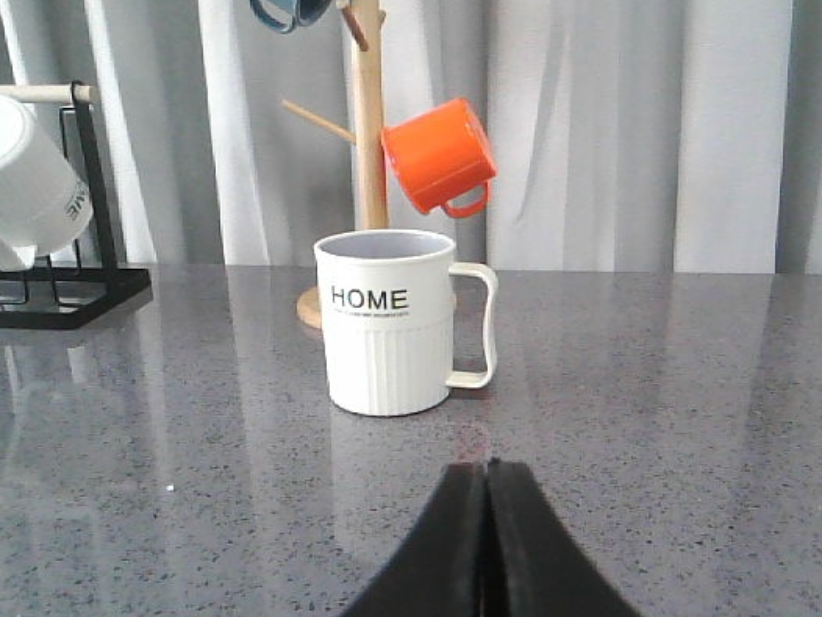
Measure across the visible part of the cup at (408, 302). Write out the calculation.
Actual size ~ 11.9 cm
Edge pixels: (401, 229), (420, 411)
Size in pixels = sqrt((420 - 401)**2 + (411 - 229)**2) = 183 px
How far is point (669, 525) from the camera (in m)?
0.347
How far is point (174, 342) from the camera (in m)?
0.575
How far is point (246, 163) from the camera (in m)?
0.758
